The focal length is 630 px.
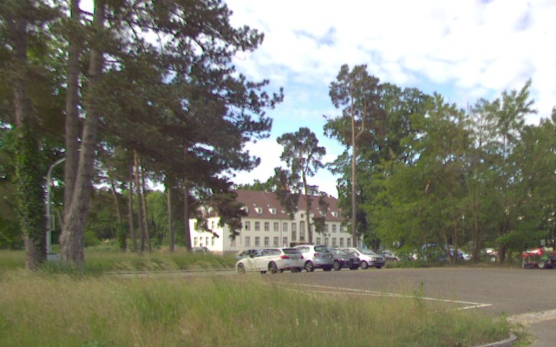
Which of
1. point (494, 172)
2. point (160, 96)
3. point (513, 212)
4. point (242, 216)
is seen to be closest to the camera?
point (160, 96)

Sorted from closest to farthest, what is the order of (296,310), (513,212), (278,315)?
1. (278,315)
2. (296,310)
3. (513,212)

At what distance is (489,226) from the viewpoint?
3316 cm

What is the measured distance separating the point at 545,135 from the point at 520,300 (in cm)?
2038

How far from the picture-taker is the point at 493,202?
3357cm

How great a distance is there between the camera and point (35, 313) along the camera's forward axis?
1072 centimetres

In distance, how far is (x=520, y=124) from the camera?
34.5 meters

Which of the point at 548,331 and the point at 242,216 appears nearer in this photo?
the point at 548,331

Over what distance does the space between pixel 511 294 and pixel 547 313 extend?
3650 millimetres

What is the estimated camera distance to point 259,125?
89.0 ft

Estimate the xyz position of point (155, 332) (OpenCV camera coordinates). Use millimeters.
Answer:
(-1846, 2384, 9956)

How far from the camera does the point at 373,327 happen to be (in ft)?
29.9

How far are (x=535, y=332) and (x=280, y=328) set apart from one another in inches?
185

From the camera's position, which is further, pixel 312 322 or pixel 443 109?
pixel 443 109

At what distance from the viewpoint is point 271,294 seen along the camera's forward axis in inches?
401

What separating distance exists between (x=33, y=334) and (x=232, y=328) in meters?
3.06

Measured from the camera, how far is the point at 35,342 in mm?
9461

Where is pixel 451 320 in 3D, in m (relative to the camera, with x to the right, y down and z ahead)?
(2.76, 2.28, 9.69)

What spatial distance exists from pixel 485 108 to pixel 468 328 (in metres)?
28.5

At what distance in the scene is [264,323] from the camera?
8.10 meters

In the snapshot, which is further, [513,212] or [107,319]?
[513,212]

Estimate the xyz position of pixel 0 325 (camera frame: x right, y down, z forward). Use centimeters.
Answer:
(-450, 246, 1115)

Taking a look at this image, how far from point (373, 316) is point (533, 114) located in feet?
93.6
